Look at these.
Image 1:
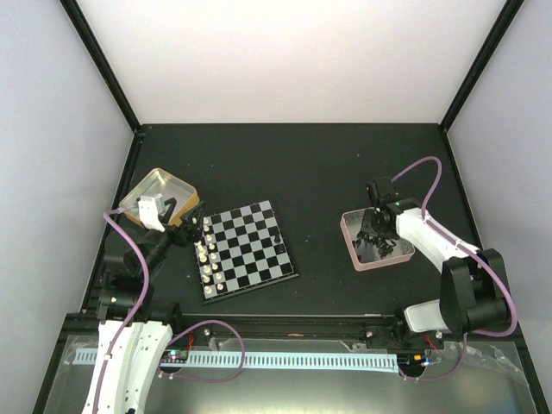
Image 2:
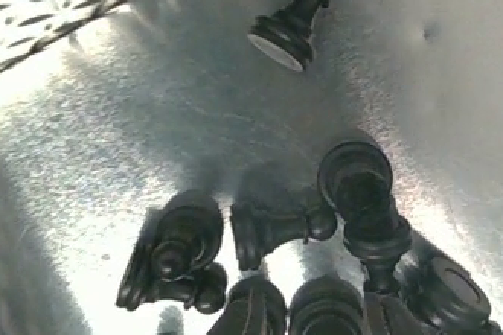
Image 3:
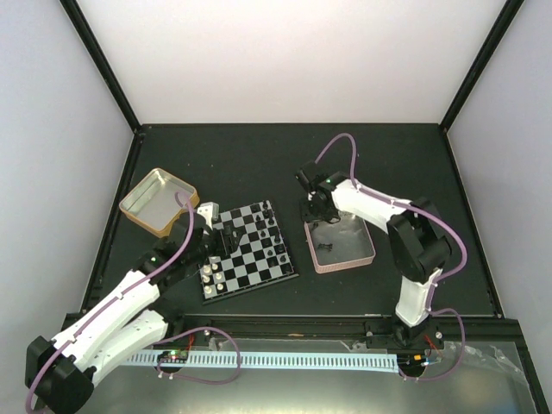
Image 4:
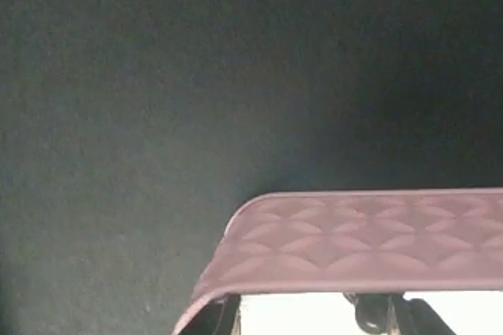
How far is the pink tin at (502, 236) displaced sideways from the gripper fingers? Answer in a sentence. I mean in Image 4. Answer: That's 1.3 inches right.
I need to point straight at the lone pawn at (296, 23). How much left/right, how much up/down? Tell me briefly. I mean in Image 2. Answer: Approximately 0.2 inches left and 1.4 inches up.
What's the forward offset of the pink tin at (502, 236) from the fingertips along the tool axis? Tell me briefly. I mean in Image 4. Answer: 0.5 inches forward.
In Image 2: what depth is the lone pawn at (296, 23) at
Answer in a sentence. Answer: The depth is 5.0 inches.
